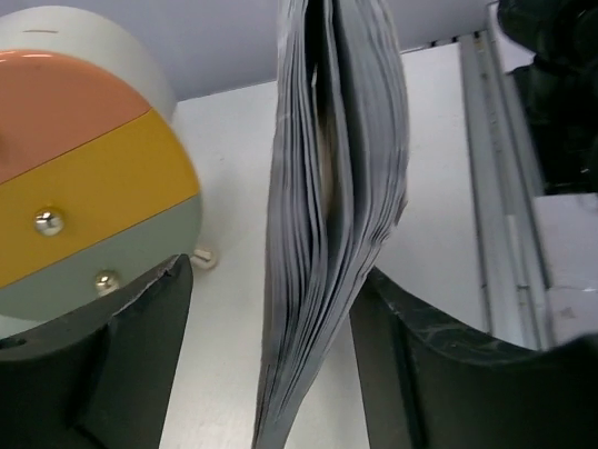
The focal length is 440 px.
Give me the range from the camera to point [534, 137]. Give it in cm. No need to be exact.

42 cm

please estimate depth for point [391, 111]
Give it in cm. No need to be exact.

10 cm

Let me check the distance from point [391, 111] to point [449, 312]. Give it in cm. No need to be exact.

26 cm

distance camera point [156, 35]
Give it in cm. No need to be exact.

75 cm

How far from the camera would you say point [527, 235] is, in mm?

354 mm

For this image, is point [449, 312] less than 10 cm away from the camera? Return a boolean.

False

